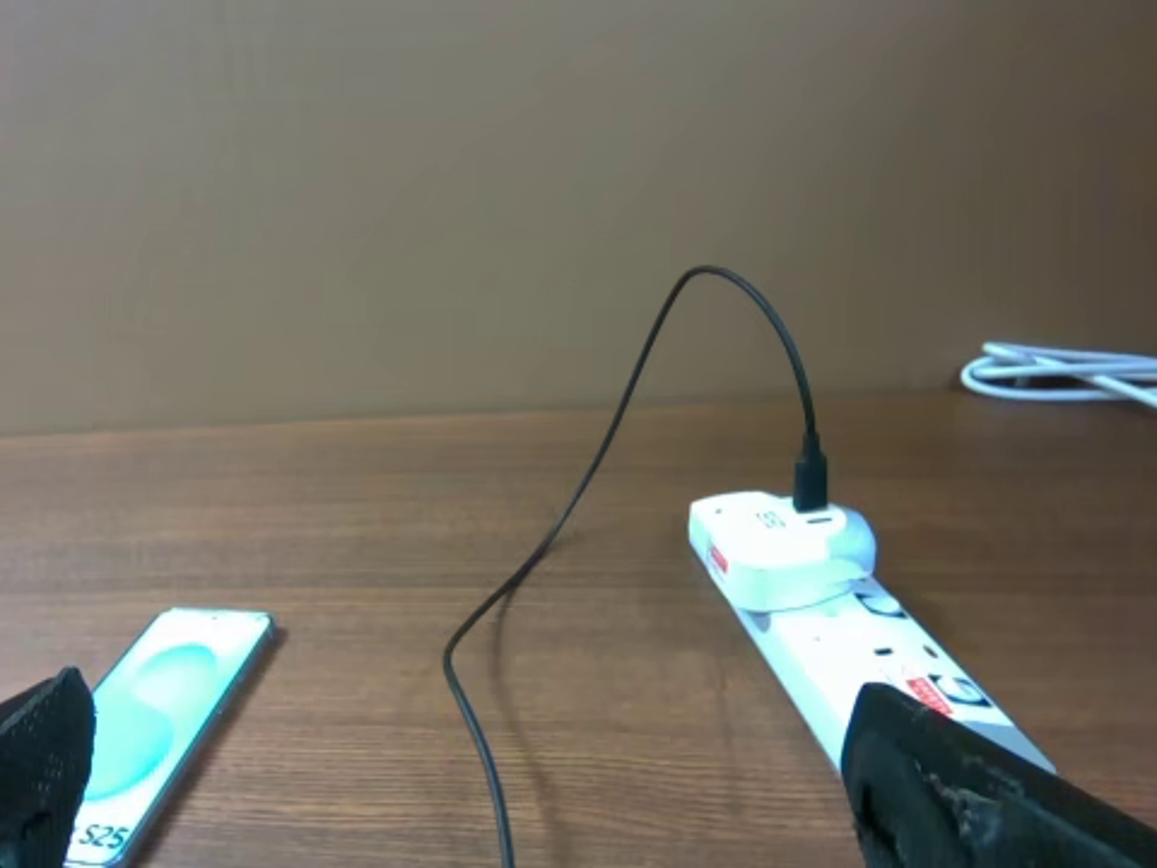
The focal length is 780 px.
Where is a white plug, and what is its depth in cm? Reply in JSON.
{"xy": [784, 555], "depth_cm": 34.1}
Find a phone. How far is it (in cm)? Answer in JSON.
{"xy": [179, 671], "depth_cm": 37.9}
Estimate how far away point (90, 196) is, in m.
0.60
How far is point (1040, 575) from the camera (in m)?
0.39
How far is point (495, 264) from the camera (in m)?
0.60
